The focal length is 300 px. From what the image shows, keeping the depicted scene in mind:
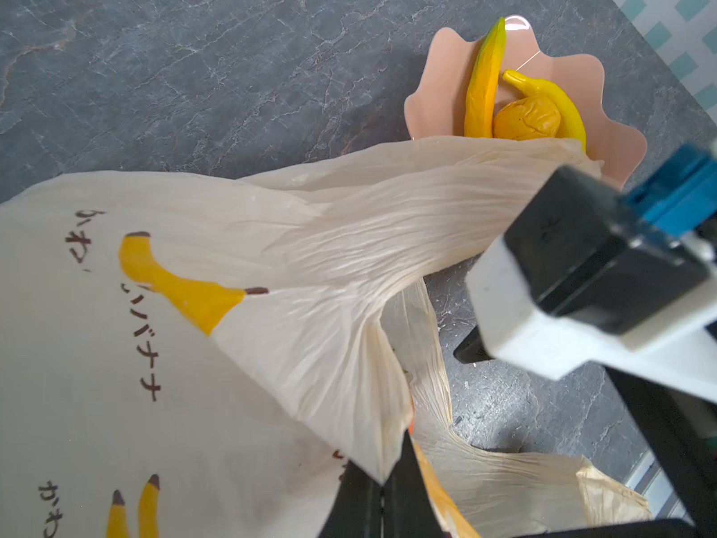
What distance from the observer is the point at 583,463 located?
0.824ft

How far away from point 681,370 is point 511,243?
0.160ft

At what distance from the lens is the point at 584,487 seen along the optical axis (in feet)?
0.772

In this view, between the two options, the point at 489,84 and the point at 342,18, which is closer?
the point at 489,84

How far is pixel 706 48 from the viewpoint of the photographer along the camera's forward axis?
0.406 meters

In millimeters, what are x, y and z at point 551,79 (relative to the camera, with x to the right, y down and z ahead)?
(221, -203, 324)

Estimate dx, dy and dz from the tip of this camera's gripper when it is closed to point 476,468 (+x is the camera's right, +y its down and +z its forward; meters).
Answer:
(0.097, 0.114, 0.162)

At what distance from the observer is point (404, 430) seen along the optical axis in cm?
8.1

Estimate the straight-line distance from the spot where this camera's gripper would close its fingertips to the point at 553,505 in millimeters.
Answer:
245

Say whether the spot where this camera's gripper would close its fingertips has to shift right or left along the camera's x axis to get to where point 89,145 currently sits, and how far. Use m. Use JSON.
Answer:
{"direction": "left", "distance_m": 0.251}

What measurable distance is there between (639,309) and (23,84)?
0.466 meters

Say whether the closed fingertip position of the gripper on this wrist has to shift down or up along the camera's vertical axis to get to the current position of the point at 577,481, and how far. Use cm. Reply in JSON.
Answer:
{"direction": "down", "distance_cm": 11.5}

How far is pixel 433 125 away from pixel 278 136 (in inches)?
6.28

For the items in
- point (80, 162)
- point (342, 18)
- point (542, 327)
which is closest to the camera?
point (542, 327)

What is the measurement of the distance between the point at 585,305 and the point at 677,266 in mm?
18

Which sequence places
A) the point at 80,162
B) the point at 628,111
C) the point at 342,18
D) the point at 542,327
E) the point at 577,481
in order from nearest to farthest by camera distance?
the point at 542,327, the point at 577,481, the point at 80,162, the point at 342,18, the point at 628,111

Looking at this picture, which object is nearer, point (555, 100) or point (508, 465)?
point (508, 465)

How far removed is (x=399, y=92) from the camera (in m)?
0.344

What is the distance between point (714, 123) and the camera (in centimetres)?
41.5

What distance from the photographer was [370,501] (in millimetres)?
64

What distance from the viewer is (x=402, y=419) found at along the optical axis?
0.083 meters

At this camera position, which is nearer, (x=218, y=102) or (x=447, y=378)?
(x=447, y=378)

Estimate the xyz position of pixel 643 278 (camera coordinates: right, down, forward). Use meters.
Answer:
(0.059, 0.002, 0.058)

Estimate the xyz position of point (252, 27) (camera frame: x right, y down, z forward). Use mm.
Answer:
(-117, -253, 338)

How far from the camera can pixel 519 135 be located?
0.301 meters

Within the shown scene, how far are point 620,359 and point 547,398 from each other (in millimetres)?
269

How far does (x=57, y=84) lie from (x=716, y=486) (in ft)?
1.654
